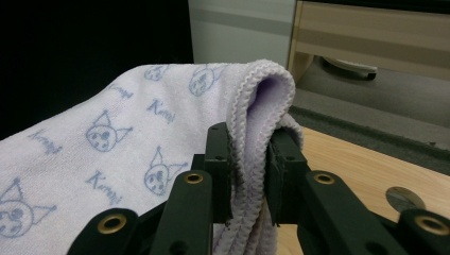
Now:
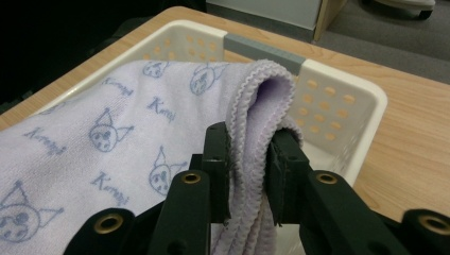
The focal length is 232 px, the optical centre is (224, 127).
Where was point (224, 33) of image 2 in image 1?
hidden
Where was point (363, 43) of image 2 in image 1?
[325, 98]
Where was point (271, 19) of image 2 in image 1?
hidden
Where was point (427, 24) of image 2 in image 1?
[374, 84]
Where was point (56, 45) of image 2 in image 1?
[64, 101]
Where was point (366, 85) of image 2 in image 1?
hidden
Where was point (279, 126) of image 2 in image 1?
on the gripper
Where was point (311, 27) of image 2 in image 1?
hidden
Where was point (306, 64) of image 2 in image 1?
hidden
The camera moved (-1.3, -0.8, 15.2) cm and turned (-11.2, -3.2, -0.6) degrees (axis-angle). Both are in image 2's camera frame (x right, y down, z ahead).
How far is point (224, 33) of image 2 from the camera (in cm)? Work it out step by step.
Same point in image 1: hidden, so can't triangulate
Depth ≈ 21.9 cm
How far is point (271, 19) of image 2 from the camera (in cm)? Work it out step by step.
Same point in image 1: hidden, so can't triangulate
Depth ≈ 135.8 cm
